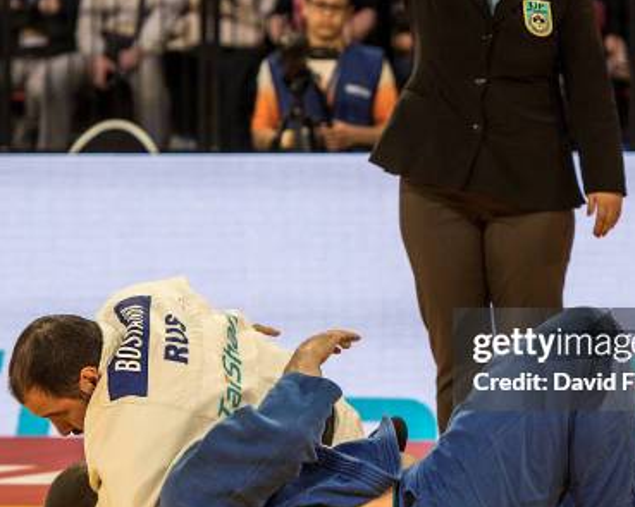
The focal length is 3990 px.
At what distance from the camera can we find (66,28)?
16986mm

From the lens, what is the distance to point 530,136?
979 cm

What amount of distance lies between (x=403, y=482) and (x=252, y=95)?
26.5ft

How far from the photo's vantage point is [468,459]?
26.0 feet

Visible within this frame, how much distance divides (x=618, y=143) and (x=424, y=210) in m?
0.53

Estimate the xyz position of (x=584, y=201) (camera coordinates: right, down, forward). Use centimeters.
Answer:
(67, -13, 1008)

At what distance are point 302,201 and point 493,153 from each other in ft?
17.2

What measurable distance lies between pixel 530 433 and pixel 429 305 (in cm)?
200

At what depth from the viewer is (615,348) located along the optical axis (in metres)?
7.98

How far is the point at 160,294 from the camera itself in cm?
861

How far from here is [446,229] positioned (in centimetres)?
977

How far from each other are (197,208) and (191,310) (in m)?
6.40

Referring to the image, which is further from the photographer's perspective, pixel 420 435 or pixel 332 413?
pixel 420 435

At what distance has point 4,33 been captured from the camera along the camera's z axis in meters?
16.4

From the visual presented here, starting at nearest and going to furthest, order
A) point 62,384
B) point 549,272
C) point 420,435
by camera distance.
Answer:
point 62,384 < point 549,272 < point 420,435

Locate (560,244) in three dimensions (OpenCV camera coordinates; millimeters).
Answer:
(601, -21, 9863)

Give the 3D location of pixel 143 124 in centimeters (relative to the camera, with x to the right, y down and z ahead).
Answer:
(-72, -53, 1649)

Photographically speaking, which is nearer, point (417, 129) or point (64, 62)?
point (417, 129)

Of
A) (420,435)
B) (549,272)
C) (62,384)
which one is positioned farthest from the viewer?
(420,435)

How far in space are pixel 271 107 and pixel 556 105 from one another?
5940 millimetres

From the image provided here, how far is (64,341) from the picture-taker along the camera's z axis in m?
7.97

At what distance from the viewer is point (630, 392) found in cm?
792

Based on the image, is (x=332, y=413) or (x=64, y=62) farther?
(x=64, y=62)
